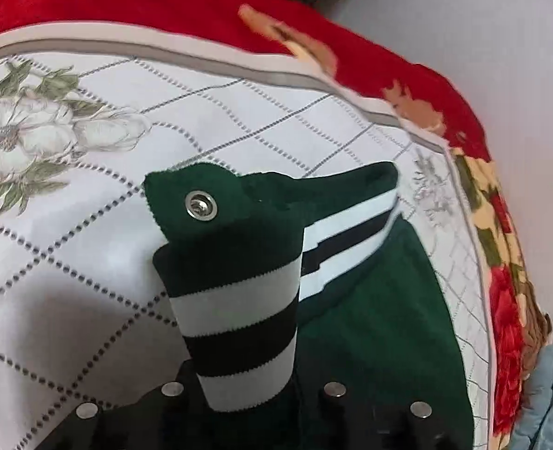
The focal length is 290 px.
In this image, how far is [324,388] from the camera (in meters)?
0.07

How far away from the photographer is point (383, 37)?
1235 mm

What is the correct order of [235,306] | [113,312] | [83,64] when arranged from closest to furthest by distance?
[235,306], [113,312], [83,64]

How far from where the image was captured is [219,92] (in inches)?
8.05

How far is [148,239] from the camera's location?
0.14m

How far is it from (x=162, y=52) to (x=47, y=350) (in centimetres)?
22.9

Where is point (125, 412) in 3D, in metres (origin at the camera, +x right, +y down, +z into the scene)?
(-0.041, 0.051, 0.057)

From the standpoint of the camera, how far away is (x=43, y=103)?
126 millimetres

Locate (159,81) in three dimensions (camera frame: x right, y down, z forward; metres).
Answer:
(-0.084, -0.110, 0.181)

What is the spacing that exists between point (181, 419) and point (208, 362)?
0.080 feet

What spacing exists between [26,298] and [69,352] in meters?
0.03

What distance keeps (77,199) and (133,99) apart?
0.08 metres

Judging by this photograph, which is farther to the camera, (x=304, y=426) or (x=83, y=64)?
(x=83, y=64)

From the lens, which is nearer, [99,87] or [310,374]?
[310,374]

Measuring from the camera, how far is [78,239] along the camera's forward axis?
116mm

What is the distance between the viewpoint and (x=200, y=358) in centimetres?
5.8

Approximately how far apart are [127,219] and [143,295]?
0.04 metres

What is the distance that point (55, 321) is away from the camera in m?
0.10

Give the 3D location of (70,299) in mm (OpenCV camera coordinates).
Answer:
(-95, 32, 104)

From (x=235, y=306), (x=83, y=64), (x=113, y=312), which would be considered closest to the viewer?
(x=235, y=306)

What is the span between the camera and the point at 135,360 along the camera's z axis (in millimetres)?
112

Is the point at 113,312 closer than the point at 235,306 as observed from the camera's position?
No
